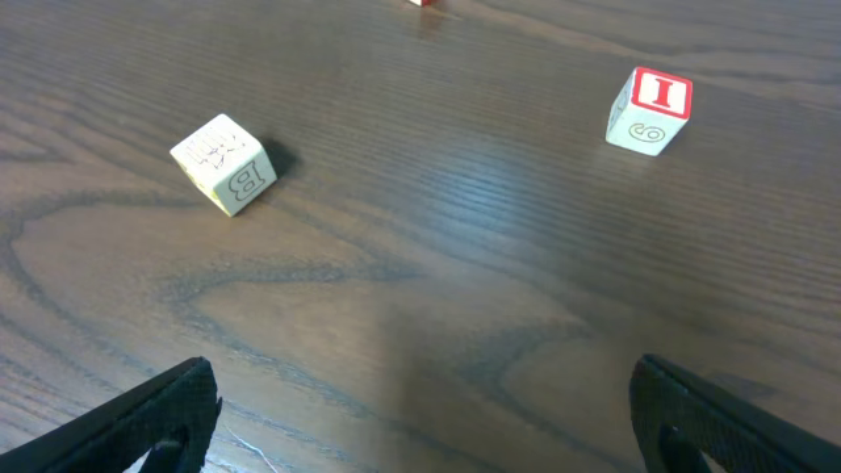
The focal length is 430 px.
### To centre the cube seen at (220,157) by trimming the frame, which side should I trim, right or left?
right

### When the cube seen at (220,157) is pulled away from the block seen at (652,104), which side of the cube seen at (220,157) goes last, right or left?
right

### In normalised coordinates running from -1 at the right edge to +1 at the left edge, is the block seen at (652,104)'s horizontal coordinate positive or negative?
negative

